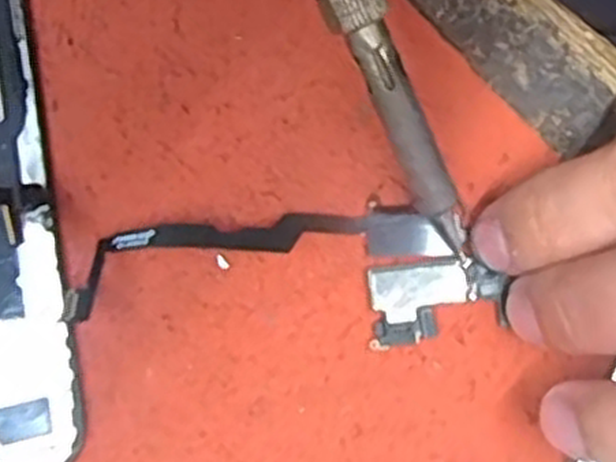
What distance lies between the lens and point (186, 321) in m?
0.20

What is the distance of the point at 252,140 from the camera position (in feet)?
0.67

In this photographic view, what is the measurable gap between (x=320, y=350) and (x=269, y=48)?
0.07 meters

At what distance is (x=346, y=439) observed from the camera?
191mm

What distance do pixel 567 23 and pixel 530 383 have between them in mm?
84

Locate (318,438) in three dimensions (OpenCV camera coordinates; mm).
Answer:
(2, 43, 191)

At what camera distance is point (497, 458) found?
187 millimetres

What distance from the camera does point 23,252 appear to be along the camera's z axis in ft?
0.65

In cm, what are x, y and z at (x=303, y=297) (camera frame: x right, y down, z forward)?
(-0.1, 1.4, 19.7)

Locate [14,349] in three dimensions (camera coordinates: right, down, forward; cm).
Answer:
(-6.3, 2.5, 19.6)

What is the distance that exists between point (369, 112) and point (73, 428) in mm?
93

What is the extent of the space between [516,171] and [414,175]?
0.101ft

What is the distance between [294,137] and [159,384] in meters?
0.06

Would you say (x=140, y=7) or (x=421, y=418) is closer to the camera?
(x=421, y=418)

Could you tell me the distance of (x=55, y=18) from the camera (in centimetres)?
21.1

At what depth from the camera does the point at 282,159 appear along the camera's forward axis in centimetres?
20.2

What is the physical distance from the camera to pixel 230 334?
0.20 meters

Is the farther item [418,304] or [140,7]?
[140,7]

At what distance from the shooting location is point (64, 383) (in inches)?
7.64

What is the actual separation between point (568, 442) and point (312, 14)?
109 millimetres
